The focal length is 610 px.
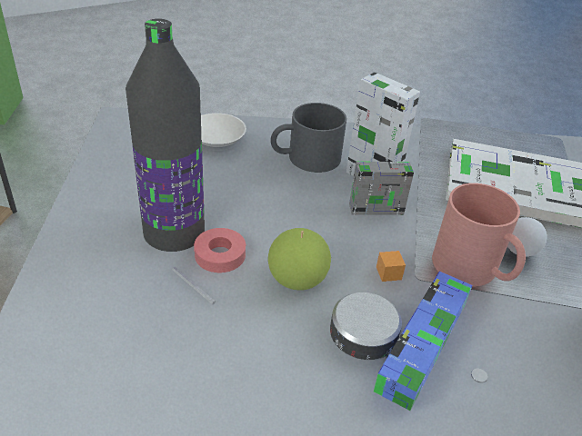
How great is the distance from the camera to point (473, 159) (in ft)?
3.437

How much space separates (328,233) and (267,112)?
159.2 centimetres

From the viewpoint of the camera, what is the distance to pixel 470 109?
255.3 cm

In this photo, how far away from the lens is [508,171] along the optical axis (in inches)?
40.45

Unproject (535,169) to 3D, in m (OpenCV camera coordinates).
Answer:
(0.412, -0.082, 1.037)

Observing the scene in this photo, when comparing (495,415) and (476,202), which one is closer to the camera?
(495,415)

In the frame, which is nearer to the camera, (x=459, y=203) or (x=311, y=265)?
(x=311, y=265)

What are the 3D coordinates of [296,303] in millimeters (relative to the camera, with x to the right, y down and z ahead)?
(7, 112, 799)

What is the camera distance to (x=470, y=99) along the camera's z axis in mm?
2620

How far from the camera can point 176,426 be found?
65.5 centimetres

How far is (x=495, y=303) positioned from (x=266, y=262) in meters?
0.313

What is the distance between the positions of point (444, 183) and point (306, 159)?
0.232m

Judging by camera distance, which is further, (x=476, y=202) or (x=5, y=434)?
(x=476, y=202)

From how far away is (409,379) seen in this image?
67.5 centimetres

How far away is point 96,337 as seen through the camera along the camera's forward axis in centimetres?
73.7

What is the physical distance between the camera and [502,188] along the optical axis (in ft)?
3.243

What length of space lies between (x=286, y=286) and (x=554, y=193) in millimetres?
488
